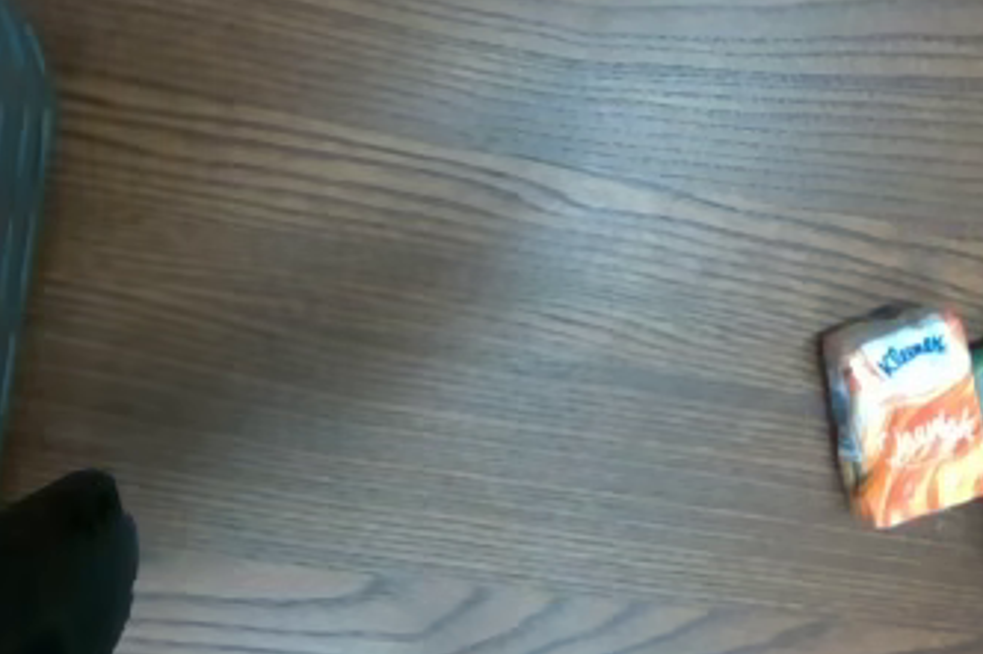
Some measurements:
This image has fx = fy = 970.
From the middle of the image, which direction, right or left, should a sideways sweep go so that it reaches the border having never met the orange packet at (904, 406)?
Left.
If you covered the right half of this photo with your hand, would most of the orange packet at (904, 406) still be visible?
No.
